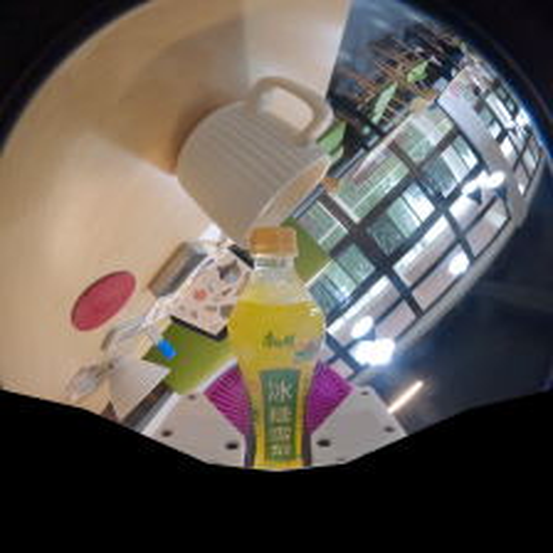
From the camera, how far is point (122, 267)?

The depth is 165 mm.

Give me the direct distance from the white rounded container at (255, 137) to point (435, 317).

Close to 3492 mm.

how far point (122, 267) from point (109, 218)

Just about 73 mm.

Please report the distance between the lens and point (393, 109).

Approximately 1566 mm.

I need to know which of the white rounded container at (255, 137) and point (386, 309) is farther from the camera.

That's point (386, 309).

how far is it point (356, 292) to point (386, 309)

Straight line: 548 mm.

